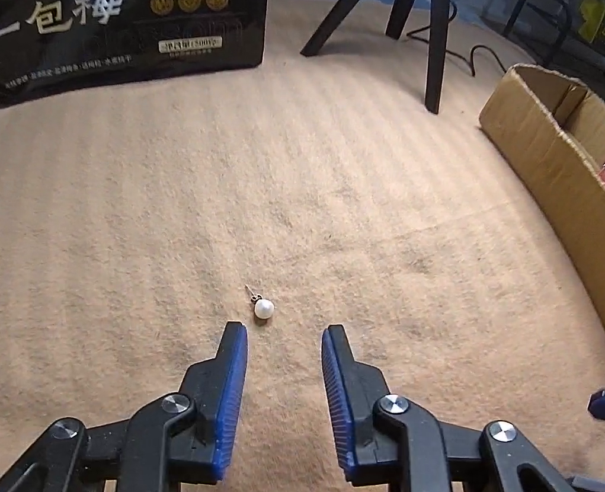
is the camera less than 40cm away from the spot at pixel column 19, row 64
yes

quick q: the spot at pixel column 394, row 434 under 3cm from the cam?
no

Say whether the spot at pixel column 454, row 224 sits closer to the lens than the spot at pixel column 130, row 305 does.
no

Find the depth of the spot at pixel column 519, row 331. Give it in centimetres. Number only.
17.7

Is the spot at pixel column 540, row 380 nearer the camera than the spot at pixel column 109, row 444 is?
no

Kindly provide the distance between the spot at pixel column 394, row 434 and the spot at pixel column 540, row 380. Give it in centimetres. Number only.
14.9

